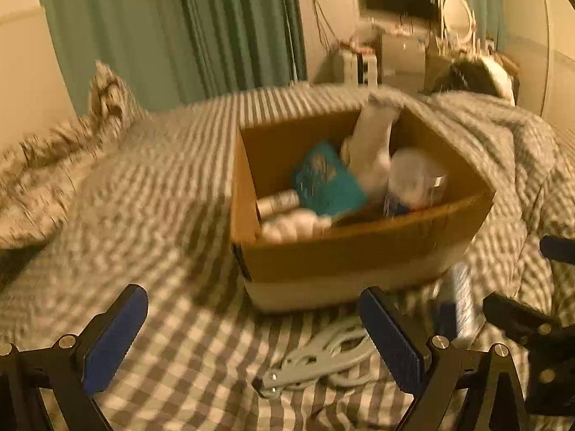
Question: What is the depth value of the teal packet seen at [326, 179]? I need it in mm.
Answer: approximately 281 mm

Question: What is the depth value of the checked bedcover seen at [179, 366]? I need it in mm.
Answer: approximately 136 mm

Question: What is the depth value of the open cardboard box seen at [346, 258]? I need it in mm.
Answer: approximately 159 mm

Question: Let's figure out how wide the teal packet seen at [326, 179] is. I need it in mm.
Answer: approximately 72 mm

